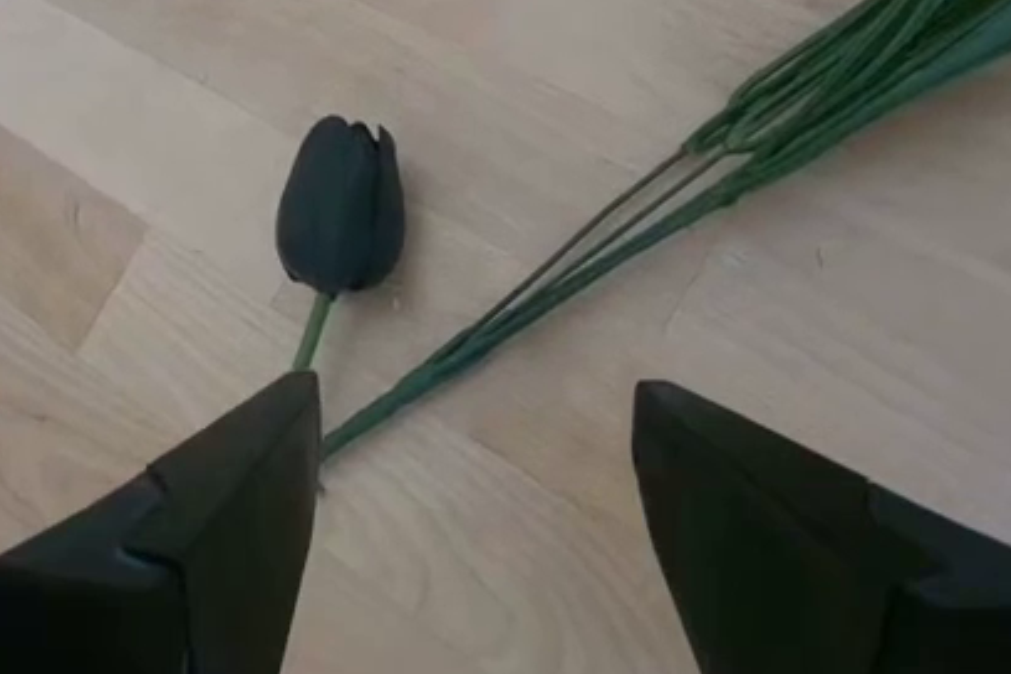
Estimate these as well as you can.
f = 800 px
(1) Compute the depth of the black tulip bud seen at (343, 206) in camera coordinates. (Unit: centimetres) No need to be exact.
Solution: 20 cm.
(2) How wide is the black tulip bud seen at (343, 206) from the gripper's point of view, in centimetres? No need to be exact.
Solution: 3 cm.
